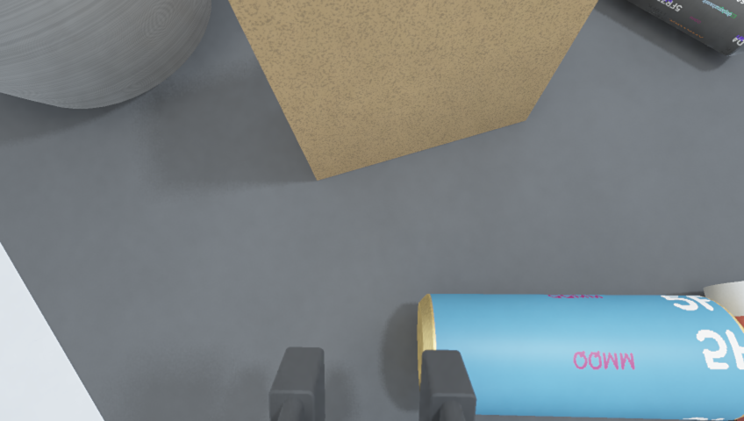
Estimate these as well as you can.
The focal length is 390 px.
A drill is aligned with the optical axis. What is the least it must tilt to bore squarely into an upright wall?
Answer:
72°
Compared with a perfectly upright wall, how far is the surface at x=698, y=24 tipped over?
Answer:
9°
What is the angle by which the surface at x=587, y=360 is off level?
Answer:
6°
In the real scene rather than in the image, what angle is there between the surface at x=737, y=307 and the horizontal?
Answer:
75°
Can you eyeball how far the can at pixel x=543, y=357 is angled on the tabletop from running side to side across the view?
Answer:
1°
